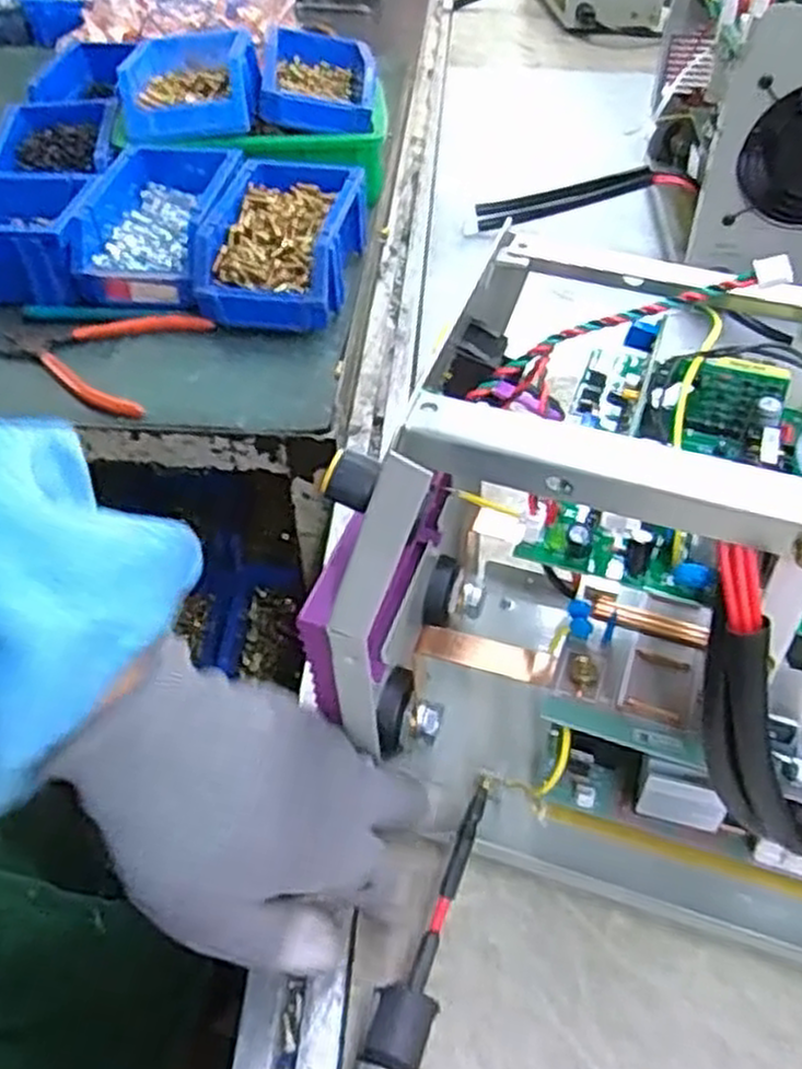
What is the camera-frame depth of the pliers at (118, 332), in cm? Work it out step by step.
Edges: (0, 352), (216, 327)
Physical span across the line of sight ≈ 15.8 cm
Apparent span = sqrt((216 - 0)^2 + (352 - 327)^2) = 217 px
Focal length ≈ 820 px
Distance from the camera = focal length * physical span / apparent span = 820 * 15.8 / 217 = 59.7 cm
